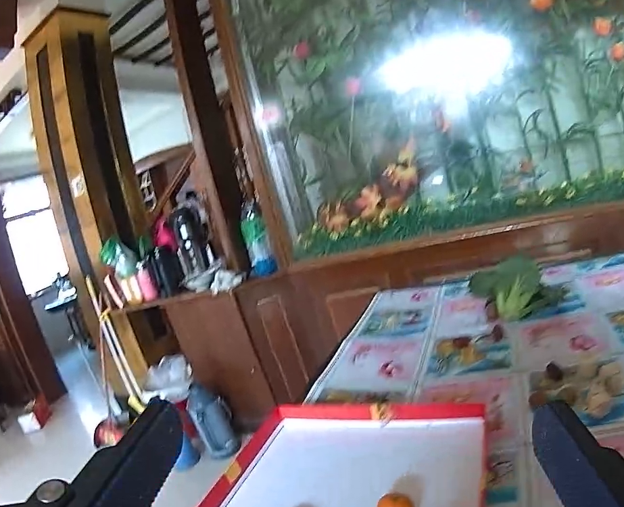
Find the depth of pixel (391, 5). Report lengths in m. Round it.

1.42 m

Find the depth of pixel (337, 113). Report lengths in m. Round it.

1.61 m

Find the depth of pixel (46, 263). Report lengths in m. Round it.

4.42 m

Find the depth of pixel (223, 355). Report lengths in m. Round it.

1.79 m

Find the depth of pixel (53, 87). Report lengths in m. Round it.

1.92 m

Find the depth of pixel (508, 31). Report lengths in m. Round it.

1.30 m

